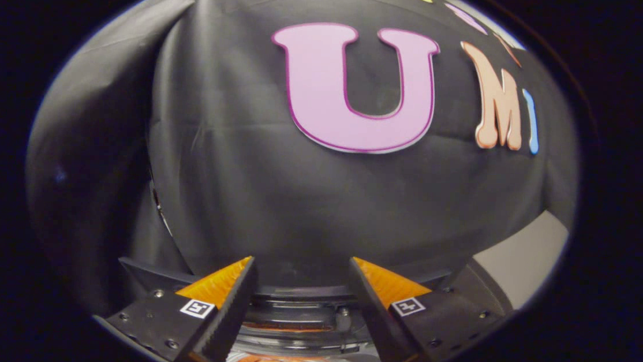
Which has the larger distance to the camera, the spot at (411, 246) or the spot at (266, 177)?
My answer is the spot at (411, 246).

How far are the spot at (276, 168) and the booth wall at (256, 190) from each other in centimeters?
Roughly 5.9 centimeters.

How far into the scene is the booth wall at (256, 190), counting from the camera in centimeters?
32.6 centimeters, roughly.

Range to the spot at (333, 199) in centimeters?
It's roughly 34.5 centimeters from the lens.

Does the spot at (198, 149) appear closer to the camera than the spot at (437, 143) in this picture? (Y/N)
Y

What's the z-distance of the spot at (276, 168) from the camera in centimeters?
About 32.0 centimeters from the camera.

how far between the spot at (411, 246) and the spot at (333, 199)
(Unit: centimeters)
Close to 24.1 centimeters.

